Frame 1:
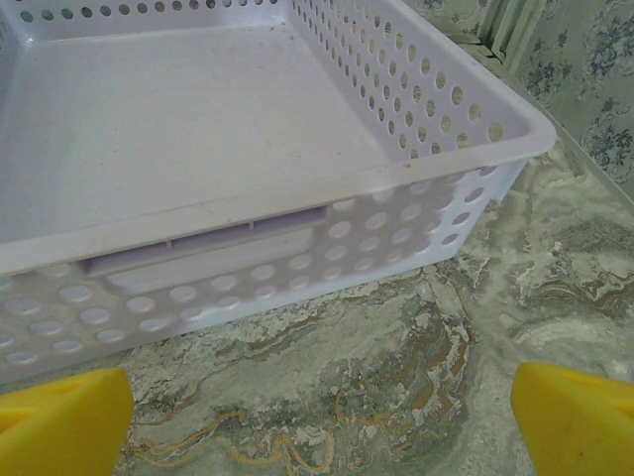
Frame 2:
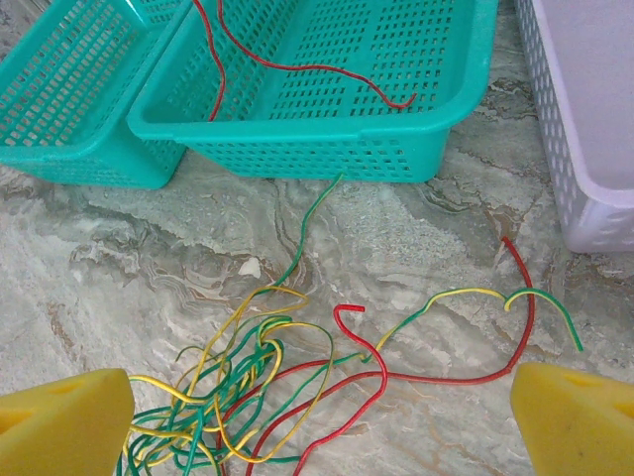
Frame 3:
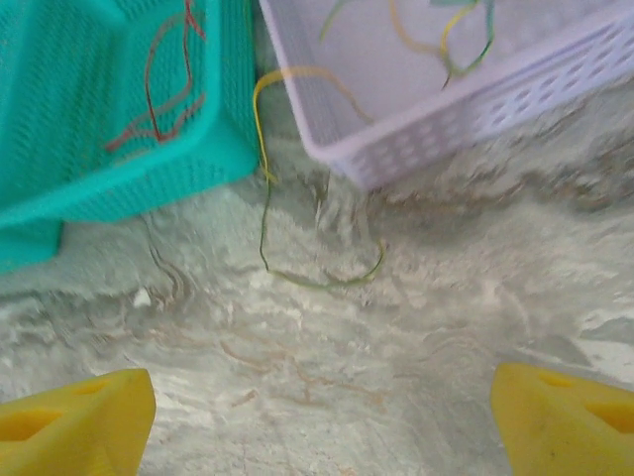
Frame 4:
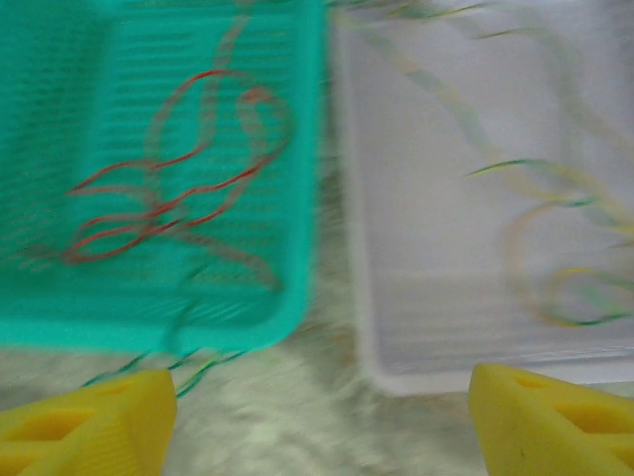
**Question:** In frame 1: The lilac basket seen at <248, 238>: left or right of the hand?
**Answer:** left

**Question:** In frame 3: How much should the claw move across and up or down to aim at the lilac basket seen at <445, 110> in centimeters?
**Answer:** right: 6.9 centimeters, up: 4.5 centimeters

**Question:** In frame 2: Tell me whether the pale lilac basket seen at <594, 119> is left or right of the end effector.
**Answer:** right

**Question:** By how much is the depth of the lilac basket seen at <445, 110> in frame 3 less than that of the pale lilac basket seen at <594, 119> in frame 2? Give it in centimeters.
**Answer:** 7.0 centimeters

